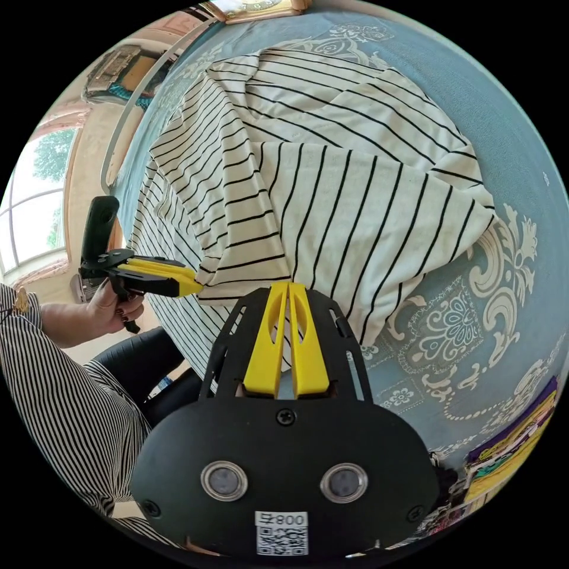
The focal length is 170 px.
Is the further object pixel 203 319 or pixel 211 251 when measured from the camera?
pixel 203 319

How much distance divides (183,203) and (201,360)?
0.311 m

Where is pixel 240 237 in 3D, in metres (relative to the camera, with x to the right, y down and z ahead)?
(-0.052, -0.057, 0.172)

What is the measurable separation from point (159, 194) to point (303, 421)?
0.417m

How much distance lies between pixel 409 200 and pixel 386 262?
0.062 meters

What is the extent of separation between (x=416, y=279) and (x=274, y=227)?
0.151 meters

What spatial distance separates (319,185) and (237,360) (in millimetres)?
160

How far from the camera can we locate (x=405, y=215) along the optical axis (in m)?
0.115

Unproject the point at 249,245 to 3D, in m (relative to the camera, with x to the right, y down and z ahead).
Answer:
(-0.042, -0.048, 0.174)

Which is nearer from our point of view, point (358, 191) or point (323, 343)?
point (323, 343)

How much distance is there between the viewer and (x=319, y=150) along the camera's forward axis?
129 millimetres

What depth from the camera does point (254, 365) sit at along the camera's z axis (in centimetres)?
6.6

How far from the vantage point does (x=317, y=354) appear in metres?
0.071

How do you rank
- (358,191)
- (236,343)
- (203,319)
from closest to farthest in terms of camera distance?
(236,343) < (358,191) < (203,319)

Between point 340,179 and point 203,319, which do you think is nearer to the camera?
point 340,179

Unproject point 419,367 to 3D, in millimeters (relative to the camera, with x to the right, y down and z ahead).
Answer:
(164, 96, 155)

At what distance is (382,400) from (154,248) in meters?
0.522

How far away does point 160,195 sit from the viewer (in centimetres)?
24.8

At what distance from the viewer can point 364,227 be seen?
135 mm

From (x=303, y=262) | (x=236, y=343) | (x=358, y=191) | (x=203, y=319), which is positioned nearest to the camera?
(x=236, y=343)

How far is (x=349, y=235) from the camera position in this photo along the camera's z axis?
0.143 metres

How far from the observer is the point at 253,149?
151mm

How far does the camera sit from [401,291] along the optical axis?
132 mm
